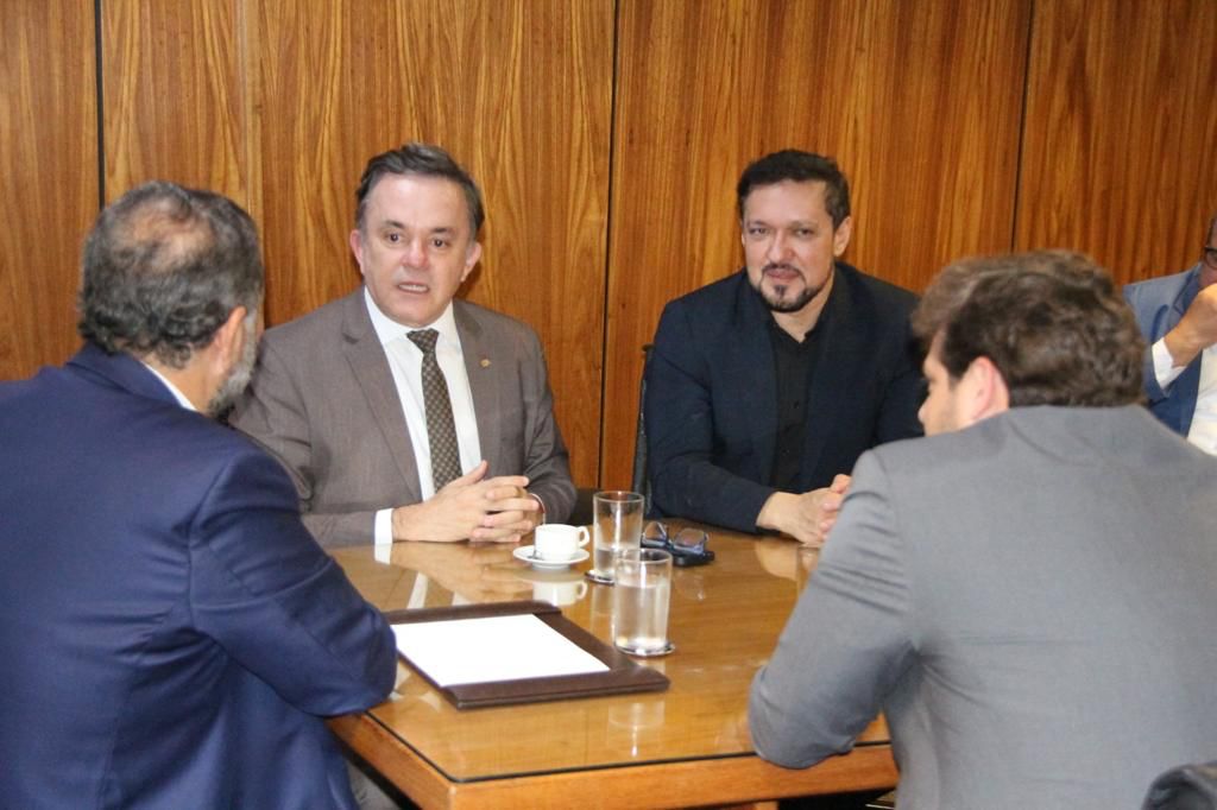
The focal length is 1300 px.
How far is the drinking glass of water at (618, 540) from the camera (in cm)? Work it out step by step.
Opposite edges: (617, 490), (610, 584)
Real size ≈ 16.3 cm
Apparent size = √((617 − 610)² + (584 − 490)²) = 94 px
Depth = focal length × real size ÷ apparent size = 1300 × 16.3 ÷ 94 = 225.4 cm
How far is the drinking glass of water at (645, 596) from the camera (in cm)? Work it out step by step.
Opposite edges: (642, 547), (641, 658)
Real size ≈ 15.8 cm
Apparent size = √((642 − 641)² + (658 − 547)²) = 111 px
Depth = focal length × real size ÷ apparent size = 1300 × 15.8 ÷ 111 = 185.0 cm
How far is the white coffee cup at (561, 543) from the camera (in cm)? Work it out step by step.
Opposite edges: (533, 542), (589, 542)
Real size ≈ 9.9 cm
Apparent size = 589 − 533 = 56 px
Depth = focal length × real size ÷ apparent size = 1300 × 9.9 ÷ 56 = 229.8 cm
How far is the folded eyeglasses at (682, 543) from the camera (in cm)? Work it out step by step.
Opposite edges: (641, 540), (715, 555)
Real size ≈ 13.8 cm
Apparent size = √((715 − 641)² + (555 − 540)²) = 76 px
Depth = focal length × real size ÷ apparent size = 1300 × 13.8 ÷ 76 = 236.1 cm
